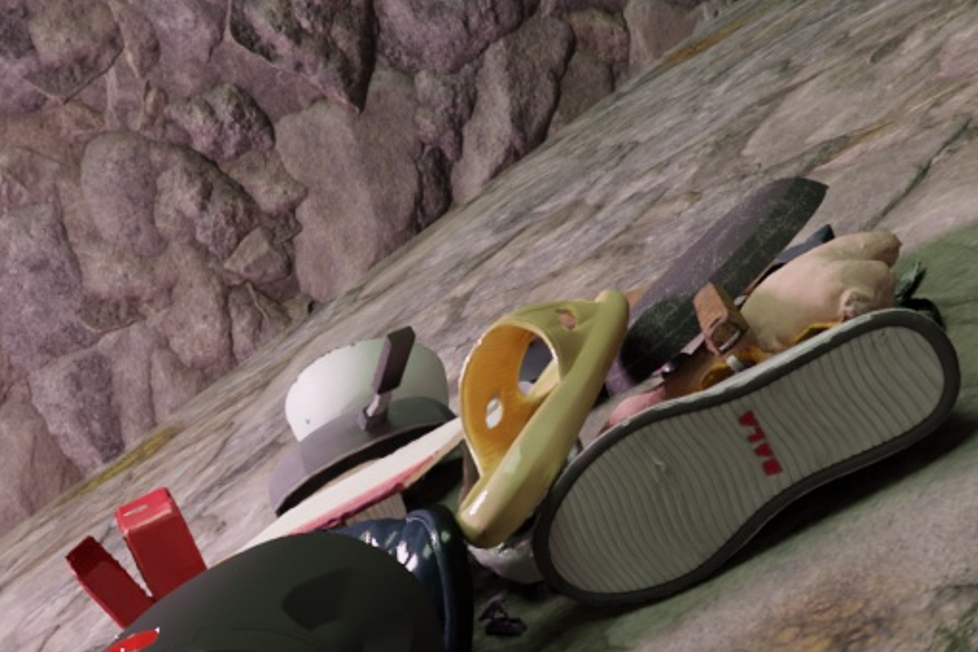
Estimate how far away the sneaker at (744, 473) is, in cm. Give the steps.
Edge pixels: (536, 565), (957, 354)
Real span parallel to the image plane ≈ 26.8 cm
Span in the image = √((957 - 536)² + (565 - 354)²) = 471 px
Focal length ≈ 1760 px
Depth = focal length · real span / span in the image = 1760 · 26.8 / 471 = 100.1 cm
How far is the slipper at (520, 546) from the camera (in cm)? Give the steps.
Edge pixels: (585, 412), (523, 589)
Real span parallel to the image plane ≈ 12.7 cm
Span in the image = √((585 - 523)² + (589 - 412)²) = 188 px
Depth = focal length · real span / span in the image = 1760 · 12.7 / 188 = 118.9 cm
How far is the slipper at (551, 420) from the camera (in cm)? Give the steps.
Edge pixels: (605, 290), (482, 549)
Real span parallel to the image plane ≈ 17.7 cm
Span in the image = √((605 - 482)² + (549 - 290)²) = 287 px
Depth = focal length · real span / span in the image = 1760 · 17.7 / 287 = 108.5 cm
